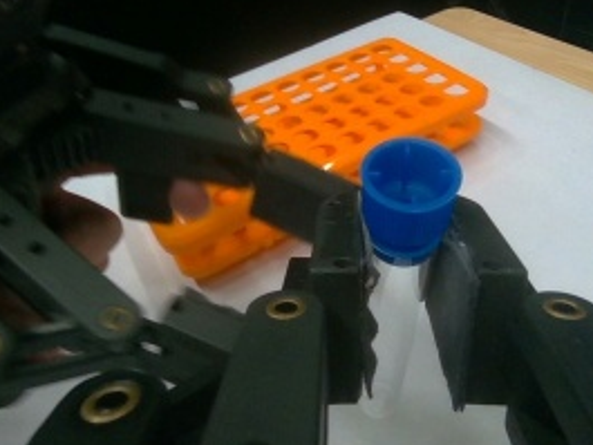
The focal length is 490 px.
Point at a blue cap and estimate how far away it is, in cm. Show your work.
Position in the image: (410, 166)
Endpoints: (410, 139), (410, 262)
Size in pixels = 262 - 139 = 123 px
Actual size: about 1.9 cm
Distance = focal length * actual size / size in pixels = 490 * 1.9 / 123 = 7.6 cm
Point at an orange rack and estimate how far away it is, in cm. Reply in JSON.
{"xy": [379, 92], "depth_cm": 35.5}
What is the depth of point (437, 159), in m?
0.071
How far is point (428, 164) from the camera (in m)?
0.072
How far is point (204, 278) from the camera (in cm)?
30.5
